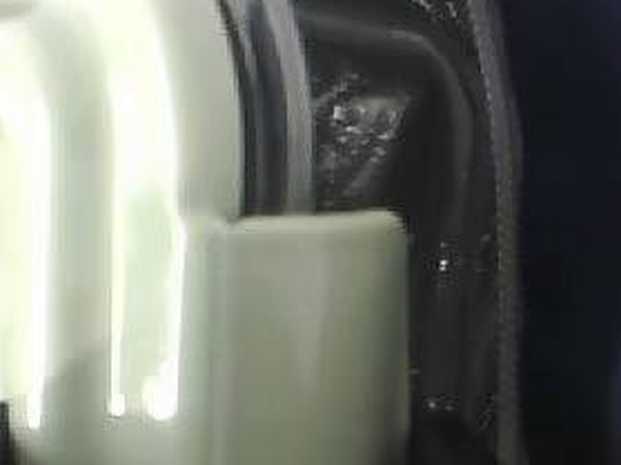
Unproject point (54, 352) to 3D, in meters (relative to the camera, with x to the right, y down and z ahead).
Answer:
(-0.023, 0.011, 0.095)

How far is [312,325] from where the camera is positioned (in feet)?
0.295

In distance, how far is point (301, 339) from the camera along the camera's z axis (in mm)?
90

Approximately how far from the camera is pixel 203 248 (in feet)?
0.283

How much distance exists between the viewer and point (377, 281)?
0.305 ft

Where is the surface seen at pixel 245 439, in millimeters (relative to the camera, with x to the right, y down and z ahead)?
(-5, 17, 88)

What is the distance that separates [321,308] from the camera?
9.0cm

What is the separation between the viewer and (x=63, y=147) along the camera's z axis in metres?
0.093

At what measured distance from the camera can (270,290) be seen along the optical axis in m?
0.088

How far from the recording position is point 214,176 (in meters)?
0.088

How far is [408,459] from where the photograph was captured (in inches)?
4.14
